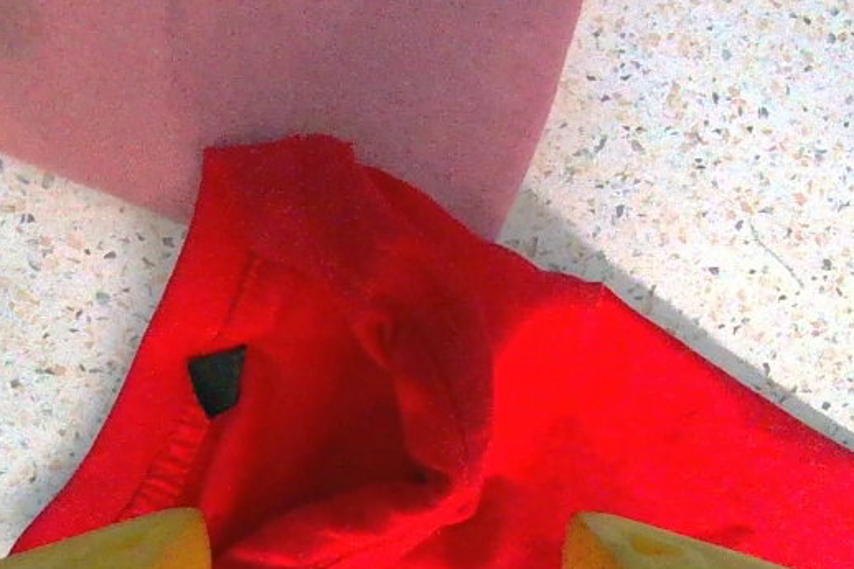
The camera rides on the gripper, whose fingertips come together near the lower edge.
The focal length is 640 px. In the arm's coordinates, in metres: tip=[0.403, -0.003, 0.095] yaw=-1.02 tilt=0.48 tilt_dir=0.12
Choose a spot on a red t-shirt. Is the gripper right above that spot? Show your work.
Red t-shirt: at (343, 395)
Where the gripper would land: (328, 441)
Offset right in the picture: about 0.003 m
Offset up in the picture: about 0.011 m
Picture right, in the arm's axes = (cos(yaw), sin(yaw)) = (cos(-1.02), sin(-1.02)) = (0.523, -0.852)
Picture up, in the arm's axes = (-sin(yaw), cos(yaw)) = (0.852, 0.523)
Move = offset right * picture right + offset up * picture up = 0.003 * (0.523, -0.852) + 0.011 * (0.852, 0.523) = (0.011, 0.003) m
Target = tip + move = (0.403, -0.003) + (0.011, 0.003) = (0.414, 0.000) m
Length of the move = sqrt(0.011^2 + 0.003^2) = 0.011 m
Lined up (within 0.02 m)? 0.011 < 0.02, so yes
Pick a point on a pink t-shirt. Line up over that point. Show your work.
Pink t-shirt: at (261, 32)
Where the gripper would land: (328, 441)
Offset right in the picture: about -0.017 m
Offset up in the picture: about 0.088 m
Picture right, in the arm's axes = (cos(yaw), sin(yaw)) = (cos(-1.02), sin(-1.02)) = (0.523, -0.852)
Picture up, in the arm's axes = (-sin(yaw), cos(yaw)) = (0.852, 0.523)
Move = offset right * picture right + offset up * picture up = -0.017 * (0.523, -0.852) + 0.088 * (0.852, 0.523) = (0.066, 0.061) m
Target = tip + move = (0.403, -0.003) + (0.066, 0.061) = (0.469, 0.058) m
Length of the move = sqrt(0.066^2 + 0.061^2) = 0.090 m
Lined up to begin with (within 0.02 m)? 0.090 >= 0.02, so no
